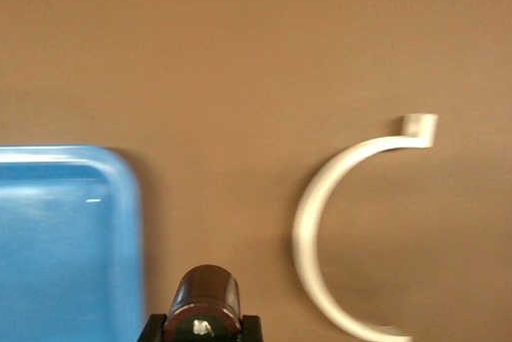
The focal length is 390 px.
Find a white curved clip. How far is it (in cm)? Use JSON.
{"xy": [419, 126], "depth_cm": 29.4}
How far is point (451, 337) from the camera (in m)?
0.32
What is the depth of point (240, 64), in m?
0.29
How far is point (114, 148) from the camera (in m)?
0.29
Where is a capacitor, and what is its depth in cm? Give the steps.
Position in the image: (202, 326)
Opposite edges: (166, 321), (240, 321)
Size in the image = 240 − 166 = 74 px
True size ≈ 2.7 cm
Depth = focal length × true size / size in the image = 390 × 2.7 / 74 = 14.2 cm
